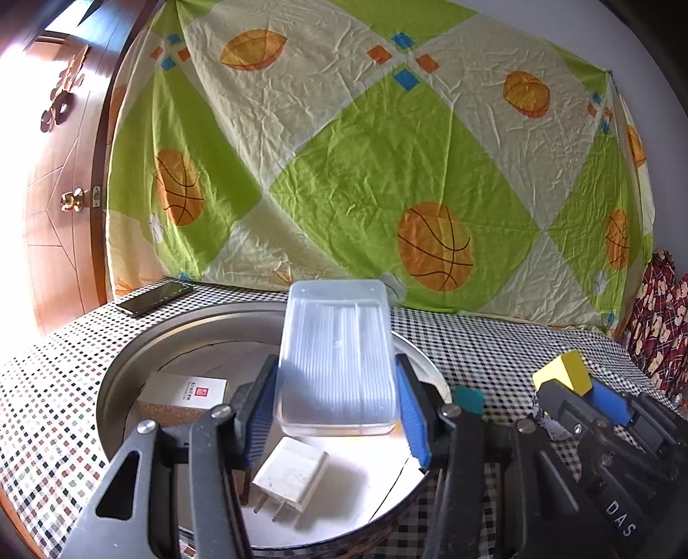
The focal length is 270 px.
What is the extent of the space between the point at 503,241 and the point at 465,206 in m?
0.105

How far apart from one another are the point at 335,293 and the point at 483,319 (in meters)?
0.471

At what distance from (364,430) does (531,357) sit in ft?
1.359

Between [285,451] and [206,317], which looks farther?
[206,317]

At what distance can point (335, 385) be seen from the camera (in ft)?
0.343

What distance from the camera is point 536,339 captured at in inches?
16.12

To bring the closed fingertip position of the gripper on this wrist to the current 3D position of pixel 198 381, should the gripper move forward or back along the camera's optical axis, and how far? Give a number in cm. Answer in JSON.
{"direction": "forward", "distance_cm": 6.7}

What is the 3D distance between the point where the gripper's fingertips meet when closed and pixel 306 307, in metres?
0.032

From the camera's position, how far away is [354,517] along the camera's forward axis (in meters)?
0.127

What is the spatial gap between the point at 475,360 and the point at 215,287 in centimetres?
49.7

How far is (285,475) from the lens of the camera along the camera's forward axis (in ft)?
0.445

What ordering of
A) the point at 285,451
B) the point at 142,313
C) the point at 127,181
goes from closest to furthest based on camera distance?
the point at 285,451 → the point at 142,313 → the point at 127,181

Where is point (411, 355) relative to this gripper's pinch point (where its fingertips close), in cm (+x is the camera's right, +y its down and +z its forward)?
(7.0, 2.3, 10.4)

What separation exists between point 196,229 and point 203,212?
0.036 metres

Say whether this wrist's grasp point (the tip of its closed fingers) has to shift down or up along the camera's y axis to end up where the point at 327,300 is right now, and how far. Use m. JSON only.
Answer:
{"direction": "up", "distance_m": 0.032}

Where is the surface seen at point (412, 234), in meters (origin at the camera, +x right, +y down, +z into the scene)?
(0.131, -0.103, 0.434)

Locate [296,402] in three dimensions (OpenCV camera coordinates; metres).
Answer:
(-0.016, 0.044, 0.100)

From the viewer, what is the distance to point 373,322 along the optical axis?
12.4 cm

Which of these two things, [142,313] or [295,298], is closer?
[295,298]

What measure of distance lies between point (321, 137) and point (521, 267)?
0.452m

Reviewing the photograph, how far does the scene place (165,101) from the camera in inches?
14.11

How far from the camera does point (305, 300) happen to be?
0.131 meters

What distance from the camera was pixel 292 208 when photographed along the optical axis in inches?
17.62

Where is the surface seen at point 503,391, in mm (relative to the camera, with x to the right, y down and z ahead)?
(212, 124, 269)

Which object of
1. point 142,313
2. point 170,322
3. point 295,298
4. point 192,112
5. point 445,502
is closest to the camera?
point 445,502

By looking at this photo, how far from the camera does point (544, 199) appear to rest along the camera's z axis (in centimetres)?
38.0

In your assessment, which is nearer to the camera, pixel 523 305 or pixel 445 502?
pixel 445 502
